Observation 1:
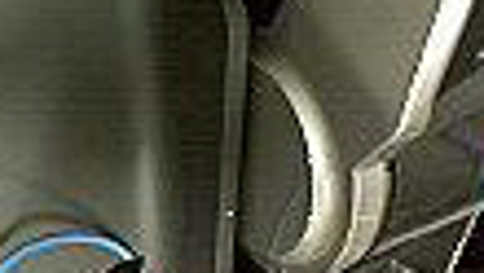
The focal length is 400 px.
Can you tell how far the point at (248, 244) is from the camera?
21 cm.
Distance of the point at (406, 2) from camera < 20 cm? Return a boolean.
True
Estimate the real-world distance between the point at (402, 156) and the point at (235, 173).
7 cm.
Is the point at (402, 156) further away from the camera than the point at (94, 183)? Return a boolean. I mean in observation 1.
False
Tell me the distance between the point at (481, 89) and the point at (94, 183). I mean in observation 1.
16 cm.
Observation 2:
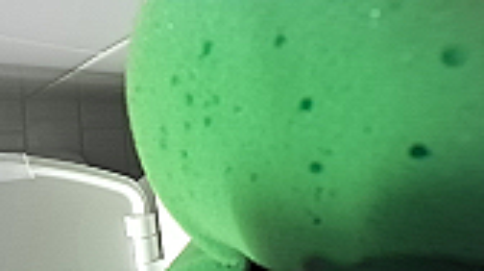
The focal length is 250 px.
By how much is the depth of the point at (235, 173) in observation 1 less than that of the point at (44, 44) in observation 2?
8 cm.
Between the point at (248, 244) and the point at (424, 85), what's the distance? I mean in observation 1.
12 cm.
